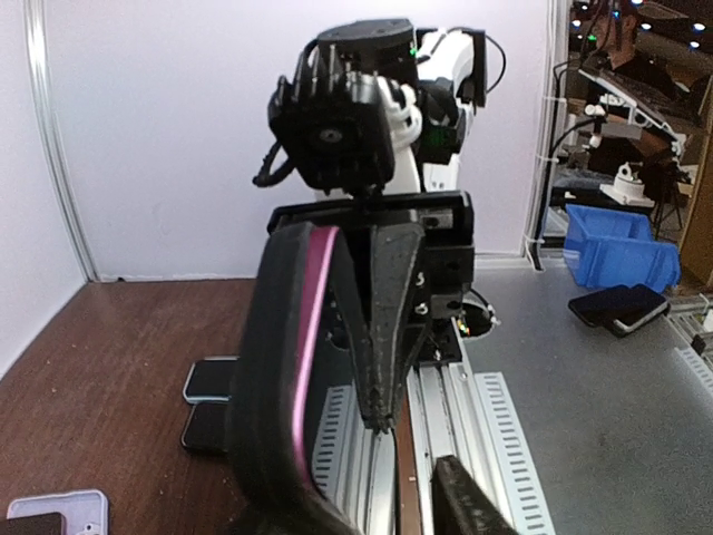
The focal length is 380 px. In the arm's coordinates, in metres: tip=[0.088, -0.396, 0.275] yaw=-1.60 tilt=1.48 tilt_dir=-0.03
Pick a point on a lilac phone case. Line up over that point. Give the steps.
Lilac phone case: pixel (85, 507)
Where the gripper would land: below the picture
Gap right in the picture ~ -0.320 m
Gap up in the picture ~ 0.062 m
Picture right, in the arm's axes = (cos(yaw), sin(yaw)) = (cos(-1.60), sin(-1.60)) = (-0.029, -1.000)
Picture up, in the arm's axes = (-sin(yaw), cos(yaw)) = (1.000, -0.029)
Move = gap right * picture right + gap up * picture up = -0.320 * (-0.029, -1.000) + 0.062 * (1.000, -0.029) = (0.071, 0.318) m
Target = tip + move = (0.088, -0.396) + (0.071, 0.318) = (0.159, -0.078) m
Distance to move = sqrt(0.071**2 + 0.318**2) = 0.326 m
Lined up before moving (within 0.02 m)? 0.326 >= 0.02, so no
